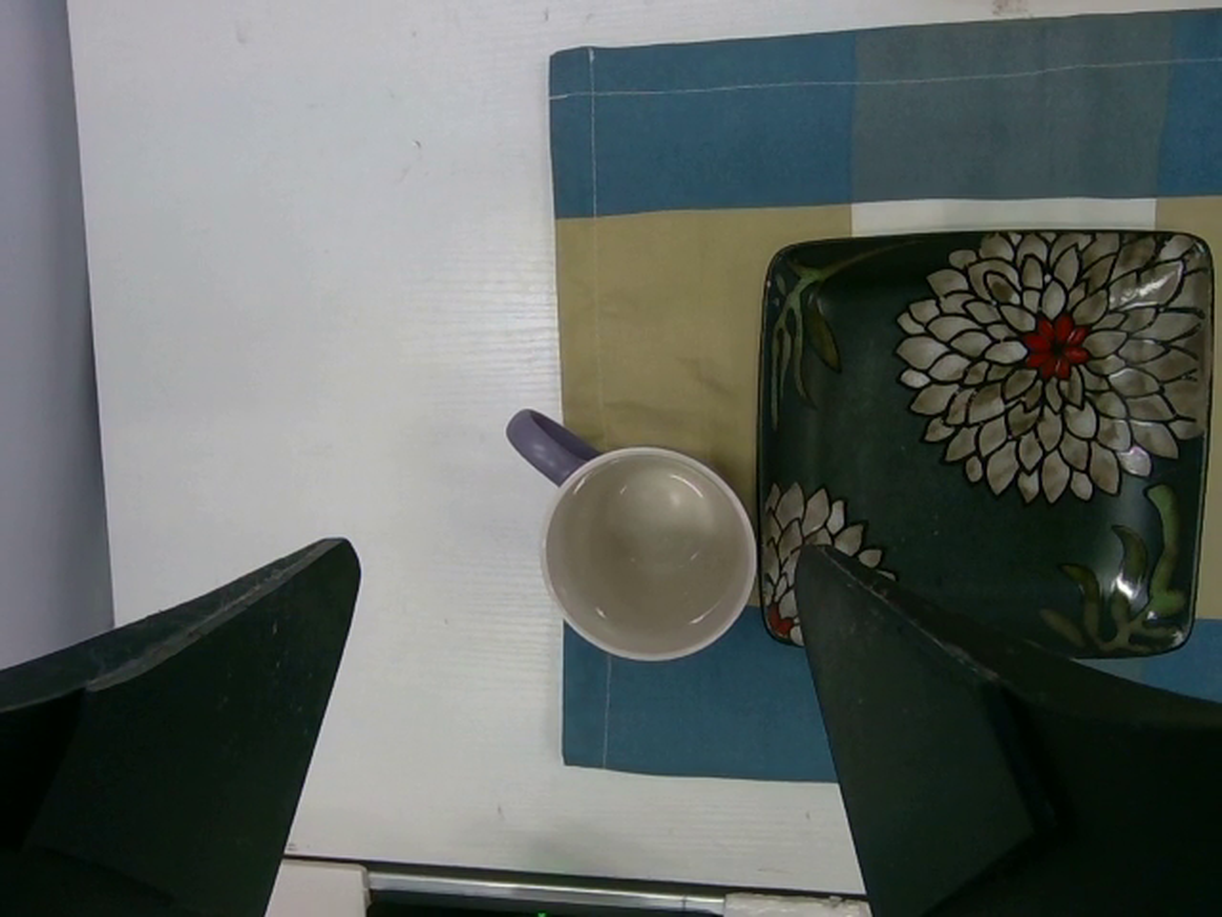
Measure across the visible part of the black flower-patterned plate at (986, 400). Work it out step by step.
Real size ≈ 19.3 cm
Opposite edges: (761, 436), (1205, 446)
Size in the image = sqrt((1205 - 761)^2 + (446 - 436)^2) = 444 px
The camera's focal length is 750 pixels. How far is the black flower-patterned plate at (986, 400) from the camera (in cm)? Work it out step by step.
Distance = focal length * real size / size in the image = 750 * 19.3 / 444 = 32.6 cm
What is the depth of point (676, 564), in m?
0.375
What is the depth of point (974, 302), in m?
0.341
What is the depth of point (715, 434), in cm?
37.2
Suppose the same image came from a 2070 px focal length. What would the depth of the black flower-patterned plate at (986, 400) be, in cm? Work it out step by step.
Distance = focal length * real size / size in the image = 2070 * 19.3 / 444 = 90.0 cm
